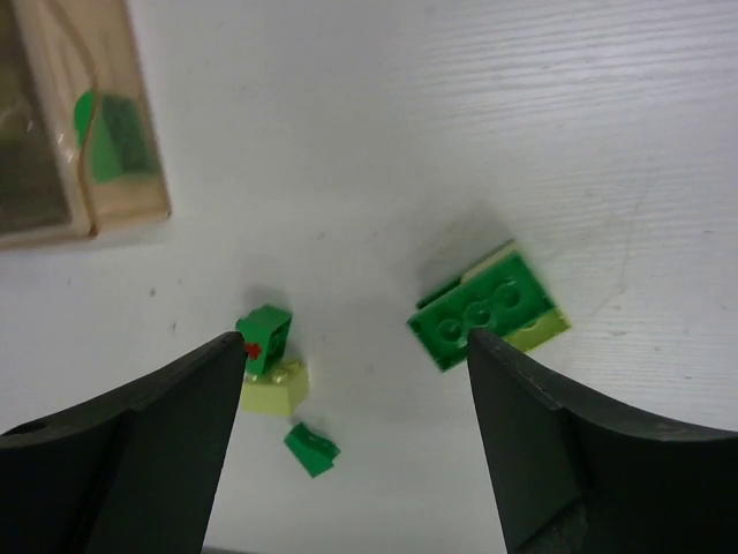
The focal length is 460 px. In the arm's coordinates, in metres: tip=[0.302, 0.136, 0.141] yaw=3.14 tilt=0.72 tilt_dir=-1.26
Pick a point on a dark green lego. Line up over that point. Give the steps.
Dark green lego: pixel (316, 453)
Going straight down, the gripper lands at: (415, 275)
Error right in the image ≈ -0.060 m
Error up in the image ≈ -0.113 m
Image right, in the arm's axes = (cos(yaw), sin(yaw)) = (cos(3.14), sin(3.14)) = (-1.000, 0.002)
Image up, in the arm's axes = (-sin(yaw), cos(yaw)) = (-0.002, -1.000)
Move = error right * image right + error up * image up = -0.060 * (-1.000, 0.002) + (-0.113) * (-0.002, -1.000) = (0.060, 0.113) m
Target = tip + move = (0.302, 0.136) + (0.060, 0.113) = (0.362, 0.249) m
Length of the move = sqrt(0.060^2 + 0.113^2) = 0.128 m
Lined up before moving (within 0.02 m)? 0.128 >= 0.02, so no
